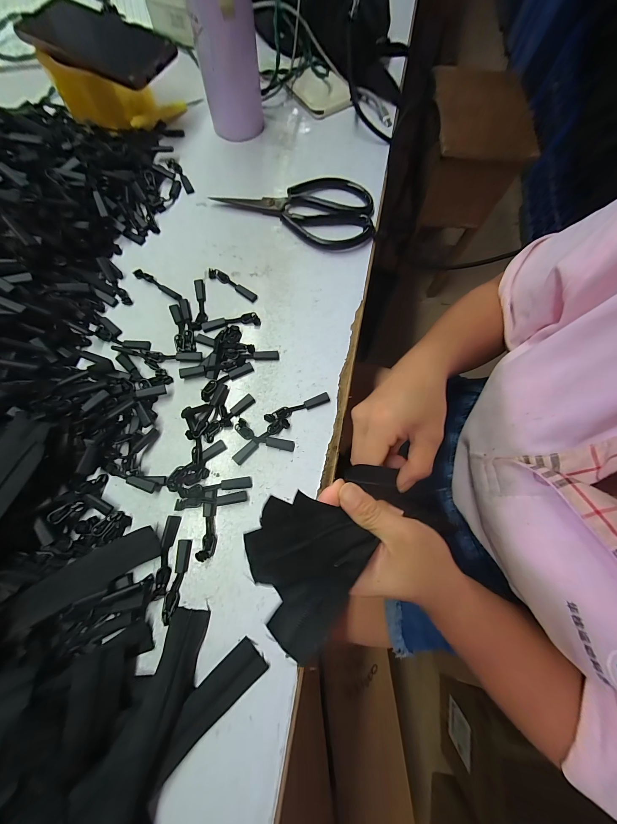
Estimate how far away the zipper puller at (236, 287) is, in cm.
28.8
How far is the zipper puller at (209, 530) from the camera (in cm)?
22.4
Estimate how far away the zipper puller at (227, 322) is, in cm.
27.6
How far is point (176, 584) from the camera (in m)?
0.21
